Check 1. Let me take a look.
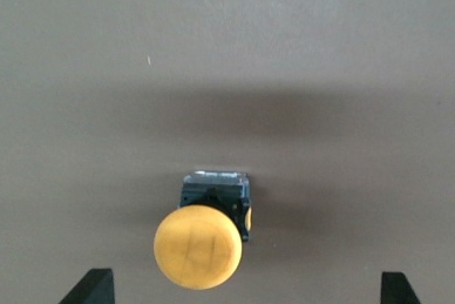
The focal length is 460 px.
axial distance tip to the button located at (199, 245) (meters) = 0.033
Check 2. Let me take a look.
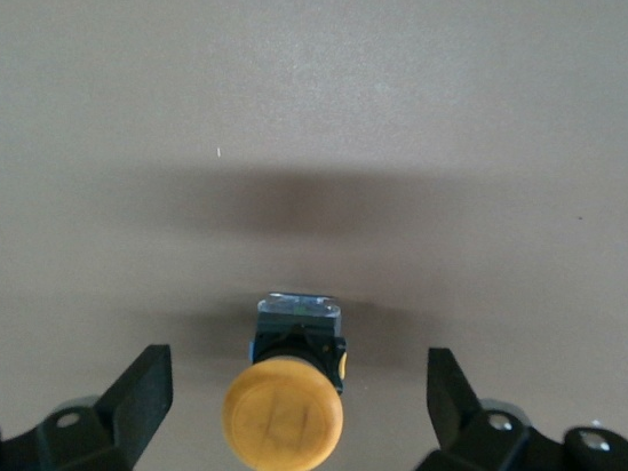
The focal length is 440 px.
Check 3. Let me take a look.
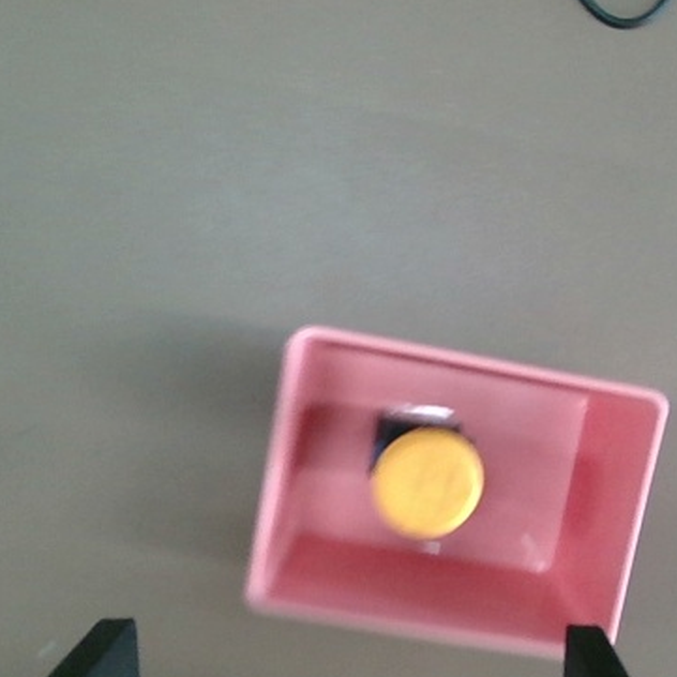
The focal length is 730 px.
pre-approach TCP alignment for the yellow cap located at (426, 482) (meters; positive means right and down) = 0.019, -0.011
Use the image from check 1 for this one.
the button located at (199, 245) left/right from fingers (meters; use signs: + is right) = -0.024
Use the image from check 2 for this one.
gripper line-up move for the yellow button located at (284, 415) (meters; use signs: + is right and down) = -0.004, 0.002
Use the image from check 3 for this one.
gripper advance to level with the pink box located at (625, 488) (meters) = 0.129
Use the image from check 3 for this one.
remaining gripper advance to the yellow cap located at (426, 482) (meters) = 0.097
